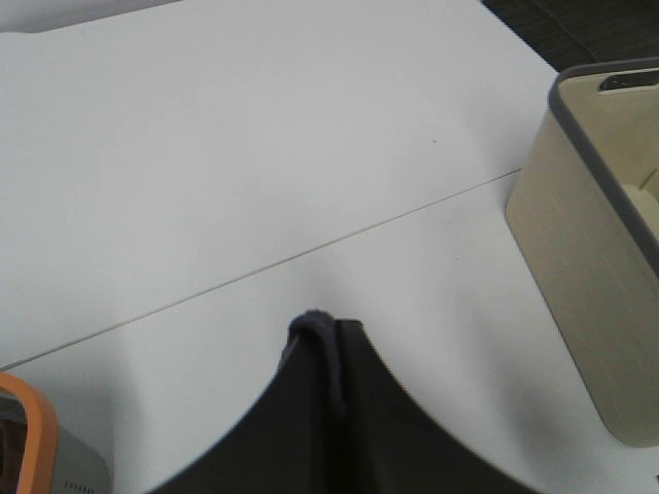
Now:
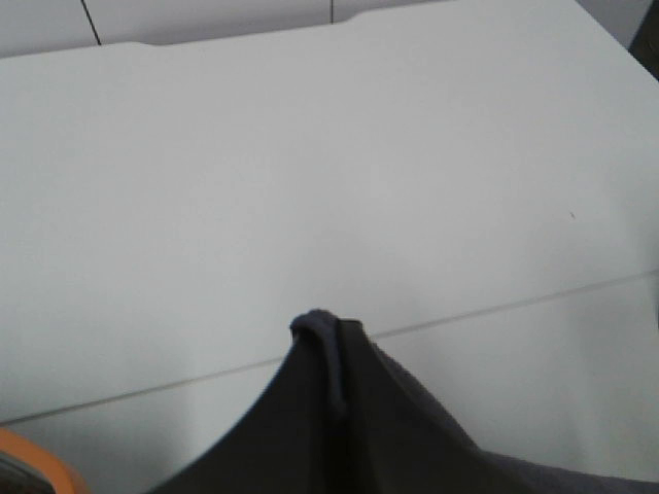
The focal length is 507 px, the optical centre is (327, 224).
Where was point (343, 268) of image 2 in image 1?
[246, 210]
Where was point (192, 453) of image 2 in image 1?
[132, 381]
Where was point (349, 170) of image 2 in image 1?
[241, 124]
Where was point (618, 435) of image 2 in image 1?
[474, 306]
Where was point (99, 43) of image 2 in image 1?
out of view
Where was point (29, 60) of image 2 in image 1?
out of view
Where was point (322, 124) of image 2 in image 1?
[211, 84]
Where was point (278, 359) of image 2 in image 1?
[198, 294]
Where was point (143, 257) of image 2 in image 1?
[58, 227]
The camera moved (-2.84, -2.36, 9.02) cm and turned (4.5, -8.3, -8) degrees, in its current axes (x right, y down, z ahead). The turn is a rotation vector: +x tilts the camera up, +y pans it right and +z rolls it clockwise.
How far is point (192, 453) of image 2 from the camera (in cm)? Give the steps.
Match in image 1: (132, 381)
Lens distortion: small
Corrected for the turn = (132, 381) rotated by (-4.5, 8.3, 8) degrees = (187, 394)
Parallax in y = 394 − 453 = -59 px
Pixels from centre = 394 − 224 = 170 px
Depth = (focal length × move down − pixels from centre × move ahead) ÷ parallax = (507 × (-2.36) − 170 × 9.02) ÷ (-59) = (-1196.52 − 1533.4) ÷ (-59) = -2729.92 ÷ (-59) = 46.3 cm
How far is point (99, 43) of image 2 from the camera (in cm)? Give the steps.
Match in image 1: out of view, so can't triangulate
Depth ≈ 85.1 cm
